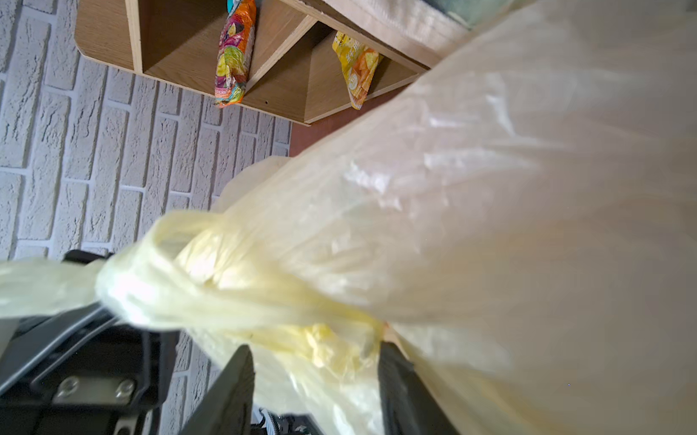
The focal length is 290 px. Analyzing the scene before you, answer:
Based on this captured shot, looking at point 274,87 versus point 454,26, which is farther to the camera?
point 274,87

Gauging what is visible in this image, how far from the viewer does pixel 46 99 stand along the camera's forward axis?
456mm

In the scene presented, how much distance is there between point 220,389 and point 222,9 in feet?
1.915

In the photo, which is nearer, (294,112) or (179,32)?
(179,32)

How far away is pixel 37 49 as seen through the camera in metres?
0.443

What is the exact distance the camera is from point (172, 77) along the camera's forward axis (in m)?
0.428

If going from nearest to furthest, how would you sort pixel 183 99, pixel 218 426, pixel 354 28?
pixel 218 426, pixel 354 28, pixel 183 99

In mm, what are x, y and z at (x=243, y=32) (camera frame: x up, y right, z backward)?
(246, -149, -374)

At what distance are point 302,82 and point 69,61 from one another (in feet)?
1.477

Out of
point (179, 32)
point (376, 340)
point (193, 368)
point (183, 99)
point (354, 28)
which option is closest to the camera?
point (376, 340)

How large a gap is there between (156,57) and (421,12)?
47.5 centimetres

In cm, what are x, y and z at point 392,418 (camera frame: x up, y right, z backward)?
(-5.2, 1.1, -8.6)

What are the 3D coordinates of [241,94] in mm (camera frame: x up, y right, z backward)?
(165, -153, -383)

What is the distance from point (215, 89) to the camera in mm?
444

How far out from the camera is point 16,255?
448mm

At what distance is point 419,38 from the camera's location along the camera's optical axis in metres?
0.127

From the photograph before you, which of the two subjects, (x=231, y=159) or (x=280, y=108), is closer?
(x=280, y=108)

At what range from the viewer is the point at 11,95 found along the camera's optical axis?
0.427m

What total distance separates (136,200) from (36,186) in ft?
0.516

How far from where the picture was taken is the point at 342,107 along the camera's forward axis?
0.480 m

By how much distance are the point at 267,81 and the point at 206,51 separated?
117 millimetres

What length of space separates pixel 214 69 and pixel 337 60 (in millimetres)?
218

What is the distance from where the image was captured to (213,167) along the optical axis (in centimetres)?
64.5
